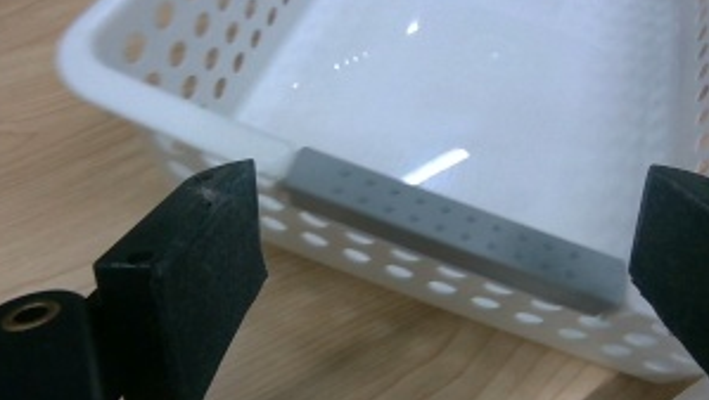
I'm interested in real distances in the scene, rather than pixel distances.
Determine the distance from the spot at (105,200) to the spot at (468,128). Reply in plain English. Answer: ~151 mm
Determine the distance from the spot at (416,93) to the spot at (214,100). Reply in plain English. Answer: ~90 mm
Determine the distance from the spot at (39,105) to the spot at (55,22). Reply in plain English. Answer: ~47 mm
Who is nearer to the camera, the spot at (416,93) or the spot at (214,100)? Reply in plain English. Answer: The closer one is the spot at (214,100).
distance from camera to the spot at (105,200)? Reply in plain English. Answer: Its depth is about 200 mm.
